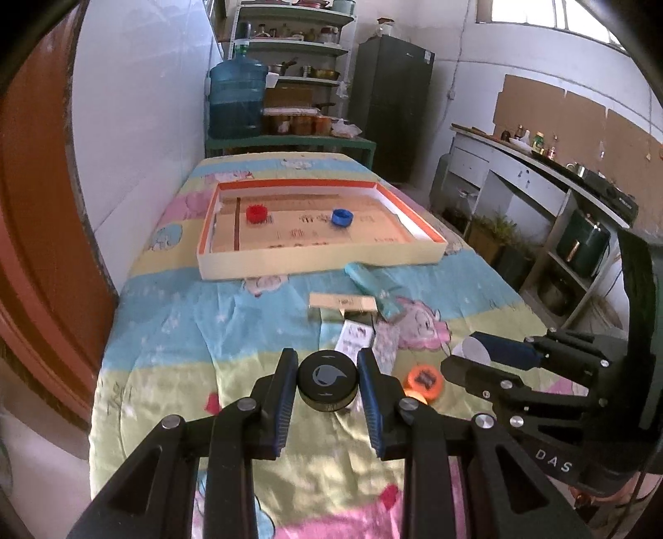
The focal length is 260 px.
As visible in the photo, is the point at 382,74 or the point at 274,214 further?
the point at 382,74

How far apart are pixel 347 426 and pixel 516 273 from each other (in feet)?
4.356

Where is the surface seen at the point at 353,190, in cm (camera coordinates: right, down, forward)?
(4.8, -18.7, 45.6)

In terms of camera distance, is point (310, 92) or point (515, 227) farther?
point (515, 227)

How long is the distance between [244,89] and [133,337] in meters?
1.117

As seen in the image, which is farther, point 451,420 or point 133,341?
point 133,341

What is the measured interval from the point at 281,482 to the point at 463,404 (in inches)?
5.84

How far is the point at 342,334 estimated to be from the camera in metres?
0.203

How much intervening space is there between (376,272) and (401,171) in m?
2.346

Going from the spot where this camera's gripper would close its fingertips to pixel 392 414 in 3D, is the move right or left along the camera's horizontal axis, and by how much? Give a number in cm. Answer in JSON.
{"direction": "right", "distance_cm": 2.2}

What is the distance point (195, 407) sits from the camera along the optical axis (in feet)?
0.475

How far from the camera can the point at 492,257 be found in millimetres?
1186

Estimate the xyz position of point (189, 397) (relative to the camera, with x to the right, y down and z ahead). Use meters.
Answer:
(-0.098, 0.077, 0.149)

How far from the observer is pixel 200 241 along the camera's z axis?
0.778 ft

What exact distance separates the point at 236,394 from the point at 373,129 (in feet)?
7.415

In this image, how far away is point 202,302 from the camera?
217mm

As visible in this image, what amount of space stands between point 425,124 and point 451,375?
260.7 cm

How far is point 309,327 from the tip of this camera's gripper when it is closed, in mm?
87

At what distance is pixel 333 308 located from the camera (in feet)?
0.709

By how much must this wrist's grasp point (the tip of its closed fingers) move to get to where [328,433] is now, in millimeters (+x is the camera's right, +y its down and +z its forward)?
(0, 61, 19)

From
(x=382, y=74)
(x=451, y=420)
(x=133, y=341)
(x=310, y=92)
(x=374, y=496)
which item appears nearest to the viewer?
(x=451, y=420)

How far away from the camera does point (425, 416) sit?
0.234 feet

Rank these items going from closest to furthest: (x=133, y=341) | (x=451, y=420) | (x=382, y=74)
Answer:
(x=451, y=420) → (x=133, y=341) → (x=382, y=74)

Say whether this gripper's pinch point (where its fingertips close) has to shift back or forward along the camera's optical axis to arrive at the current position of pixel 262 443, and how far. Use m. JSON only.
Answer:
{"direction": "back", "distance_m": 0.065}

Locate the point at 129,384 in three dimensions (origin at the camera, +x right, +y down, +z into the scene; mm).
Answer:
(-154, 75, 142)

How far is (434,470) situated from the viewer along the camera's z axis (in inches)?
1.92

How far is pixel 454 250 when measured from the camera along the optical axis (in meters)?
0.360
